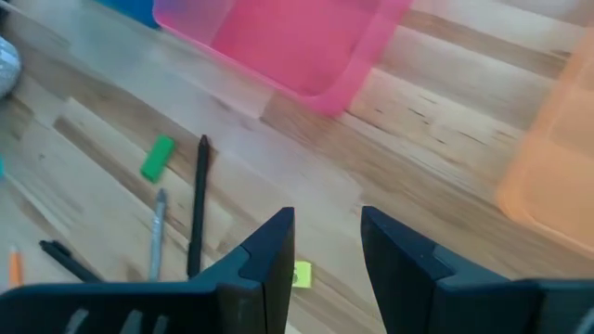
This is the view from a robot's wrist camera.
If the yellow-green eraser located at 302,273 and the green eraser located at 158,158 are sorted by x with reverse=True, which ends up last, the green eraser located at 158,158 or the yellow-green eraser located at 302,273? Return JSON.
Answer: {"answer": "the green eraser"}
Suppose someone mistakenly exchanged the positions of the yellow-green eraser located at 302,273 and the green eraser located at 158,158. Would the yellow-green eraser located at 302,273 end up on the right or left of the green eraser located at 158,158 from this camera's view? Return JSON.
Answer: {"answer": "left"}
